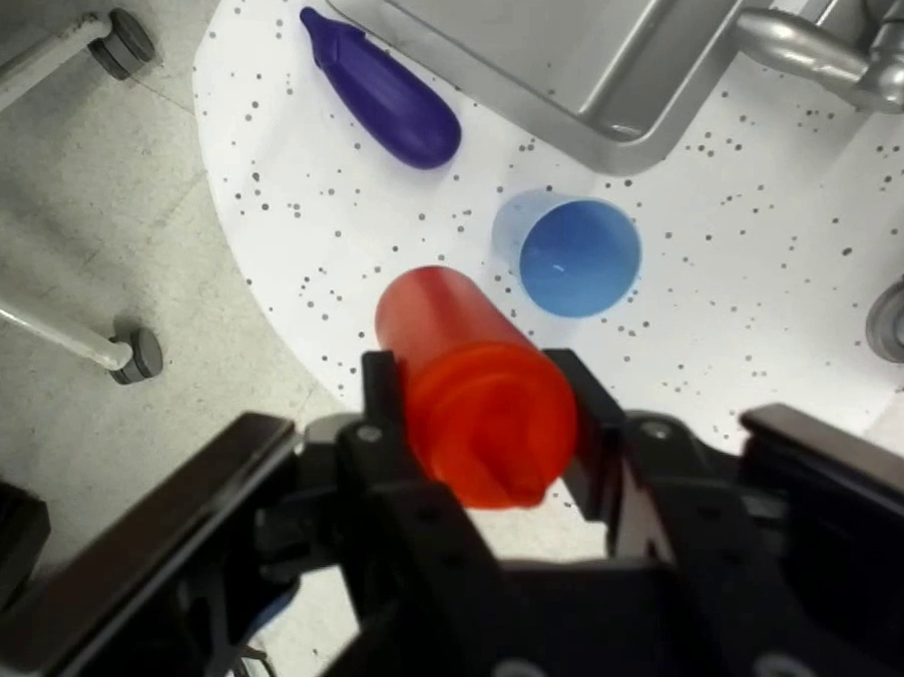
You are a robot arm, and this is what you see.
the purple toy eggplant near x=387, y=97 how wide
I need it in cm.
Approximately 2.8 centimetres
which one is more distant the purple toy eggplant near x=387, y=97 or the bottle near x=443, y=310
The purple toy eggplant
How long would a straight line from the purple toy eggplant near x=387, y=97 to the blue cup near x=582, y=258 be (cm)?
Approximately 10.3 centimetres
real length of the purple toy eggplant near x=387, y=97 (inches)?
Approximately 3.4 inches
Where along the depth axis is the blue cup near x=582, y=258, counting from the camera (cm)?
Approximately 28.1 centimetres
